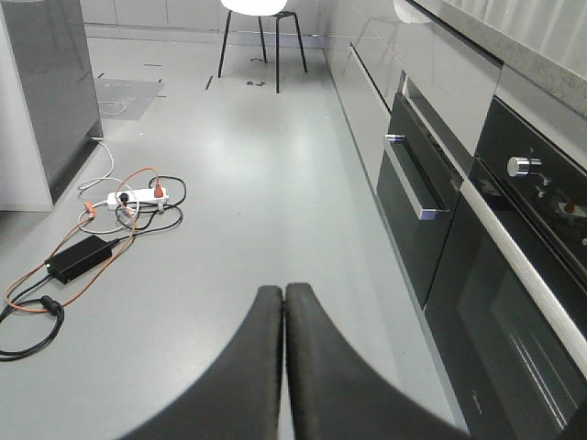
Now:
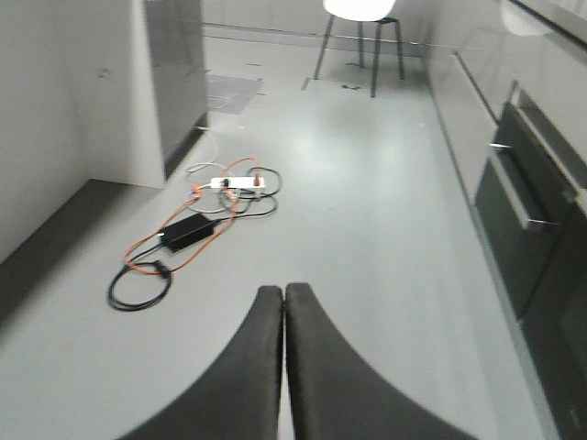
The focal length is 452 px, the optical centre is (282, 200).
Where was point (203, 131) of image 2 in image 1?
[98, 142]
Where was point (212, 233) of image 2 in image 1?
[110, 256]
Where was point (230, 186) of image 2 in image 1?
[129, 201]
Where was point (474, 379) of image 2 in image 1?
[389, 374]
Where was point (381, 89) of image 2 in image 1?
[285, 83]
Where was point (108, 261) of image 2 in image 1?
out of view
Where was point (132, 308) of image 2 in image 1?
[16, 356]
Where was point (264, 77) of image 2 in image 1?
[164, 78]
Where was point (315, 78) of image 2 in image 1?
[219, 76]
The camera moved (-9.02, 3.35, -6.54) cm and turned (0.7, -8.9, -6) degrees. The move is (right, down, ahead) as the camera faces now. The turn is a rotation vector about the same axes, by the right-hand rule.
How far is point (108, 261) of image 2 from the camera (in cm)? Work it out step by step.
Match in image 1: out of view, so can't triangulate
Depth by eye: about 146.1 cm
